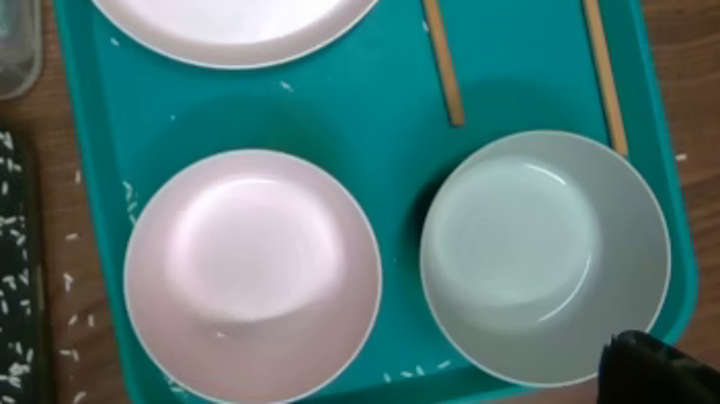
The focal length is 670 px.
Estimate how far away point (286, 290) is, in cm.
34.6
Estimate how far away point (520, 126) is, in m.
0.362
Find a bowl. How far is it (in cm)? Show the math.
Pixel: (253, 271)
Edges: (126, 278), (380, 278)
Apparent size = 380 - 126 = 254 px
Real size ≈ 12.2 cm
Distance = focal length × real size / apparent size = 670 × 12.2 / 254 = 32.2 cm
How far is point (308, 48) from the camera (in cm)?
34.3
